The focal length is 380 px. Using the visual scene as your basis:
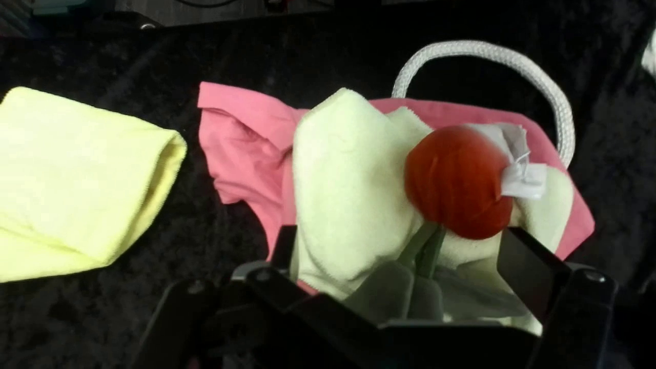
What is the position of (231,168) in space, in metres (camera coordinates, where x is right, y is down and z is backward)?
(-0.083, -0.016, -0.320)

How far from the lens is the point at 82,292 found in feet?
1.080

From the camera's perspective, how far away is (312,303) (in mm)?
94

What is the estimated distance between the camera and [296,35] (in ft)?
1.237

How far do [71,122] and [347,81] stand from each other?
253 mm

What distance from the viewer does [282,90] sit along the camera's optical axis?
0.365 meters

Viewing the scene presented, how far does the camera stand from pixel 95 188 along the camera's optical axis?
31.6 centimetres

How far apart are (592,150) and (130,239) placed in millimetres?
422

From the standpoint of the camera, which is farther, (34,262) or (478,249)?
(34,262)

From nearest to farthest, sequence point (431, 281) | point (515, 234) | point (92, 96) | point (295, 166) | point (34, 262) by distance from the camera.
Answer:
point (515, 234) < point (431, 281) < point (295, 166) < point (34, 262) < point (92, 96)

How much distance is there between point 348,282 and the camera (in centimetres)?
27.4

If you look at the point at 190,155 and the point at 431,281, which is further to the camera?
the point at 190,155

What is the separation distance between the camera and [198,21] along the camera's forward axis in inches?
54.91

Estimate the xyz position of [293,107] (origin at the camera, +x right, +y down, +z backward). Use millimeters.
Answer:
(-34, -76, -361)

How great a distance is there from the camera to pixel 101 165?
12.67 inches

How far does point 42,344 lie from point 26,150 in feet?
0.549

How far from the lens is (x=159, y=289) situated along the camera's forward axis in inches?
12.91

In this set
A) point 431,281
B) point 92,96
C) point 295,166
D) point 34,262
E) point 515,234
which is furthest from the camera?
point 92,96

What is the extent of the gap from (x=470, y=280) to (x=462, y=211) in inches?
2.22

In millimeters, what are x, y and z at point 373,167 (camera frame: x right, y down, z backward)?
(33, -15, -282)

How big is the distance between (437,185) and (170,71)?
0.283m

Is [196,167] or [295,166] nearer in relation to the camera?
[295,166]

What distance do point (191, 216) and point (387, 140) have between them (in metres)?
0.188
